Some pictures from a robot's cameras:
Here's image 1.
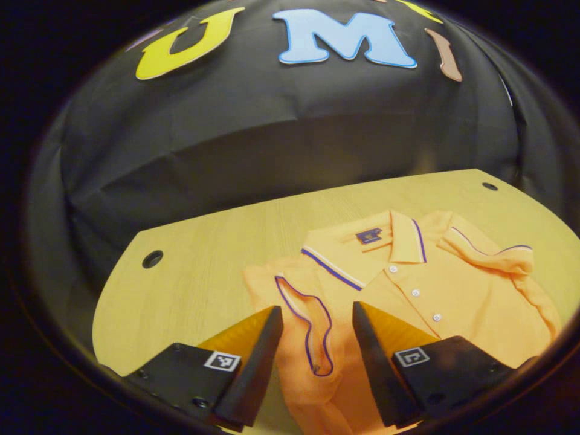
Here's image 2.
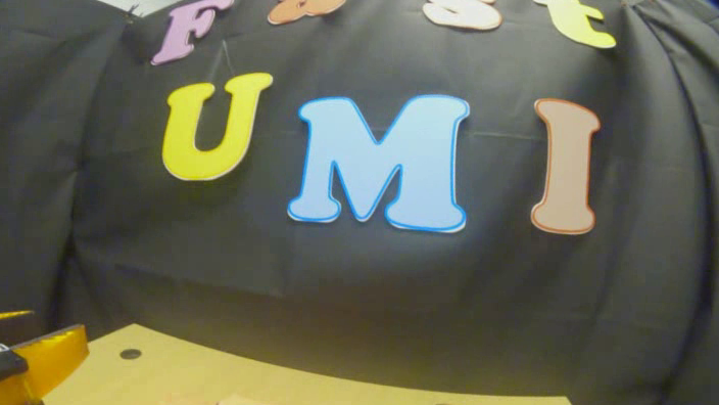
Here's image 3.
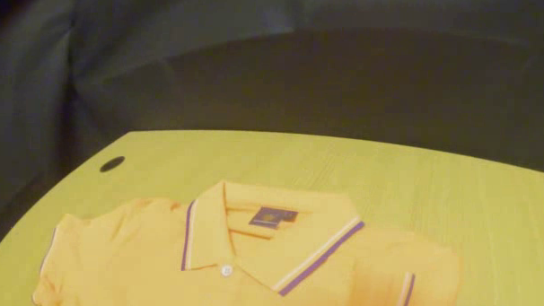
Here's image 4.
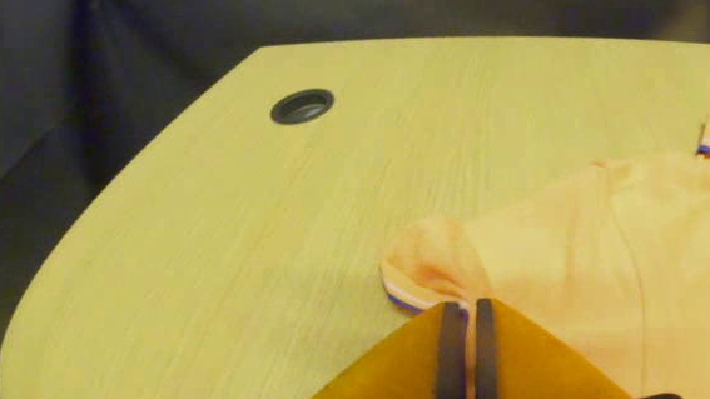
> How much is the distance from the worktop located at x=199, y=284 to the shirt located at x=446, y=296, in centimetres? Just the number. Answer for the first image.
31.0
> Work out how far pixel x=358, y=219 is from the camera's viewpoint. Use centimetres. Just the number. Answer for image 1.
28.7
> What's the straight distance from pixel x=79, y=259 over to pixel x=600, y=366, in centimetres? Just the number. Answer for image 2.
137.6
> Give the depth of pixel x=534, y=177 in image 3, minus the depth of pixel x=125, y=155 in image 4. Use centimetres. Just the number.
-46.2
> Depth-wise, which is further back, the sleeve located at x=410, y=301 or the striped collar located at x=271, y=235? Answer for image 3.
striped collar
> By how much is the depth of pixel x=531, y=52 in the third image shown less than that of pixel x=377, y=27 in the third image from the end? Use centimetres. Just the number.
40.4
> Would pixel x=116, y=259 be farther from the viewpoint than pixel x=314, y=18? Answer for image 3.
No.
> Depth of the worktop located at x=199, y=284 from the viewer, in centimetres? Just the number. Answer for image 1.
23.8
